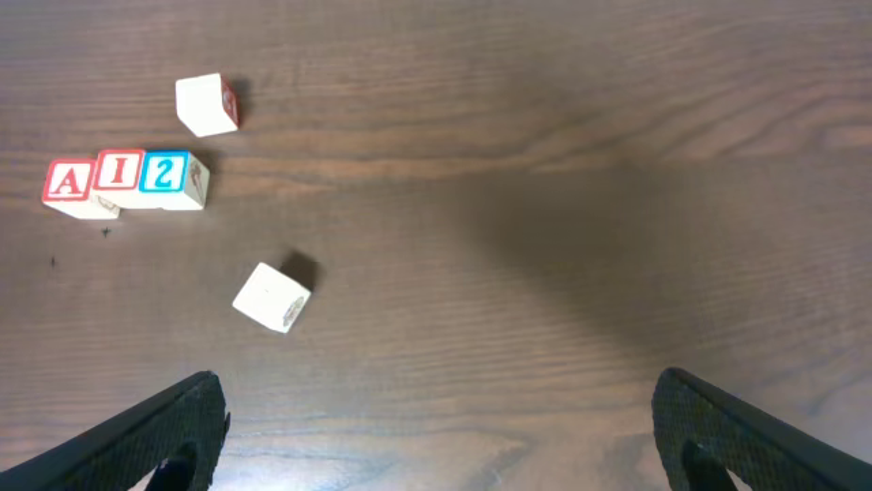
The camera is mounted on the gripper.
Input: If I want a cropped picture showing the cube near x=270, y=300 without the red-edged block near x=68, y=195, should I cut from the left or right side?
Output: left
Input: Split the photo with one vertical cut so the cube near x=270, y=300 and the red-edged block near x=68, y=195 land in different parts: is the red-edged block near x=68, y=195 in the right or left part?
Output: left
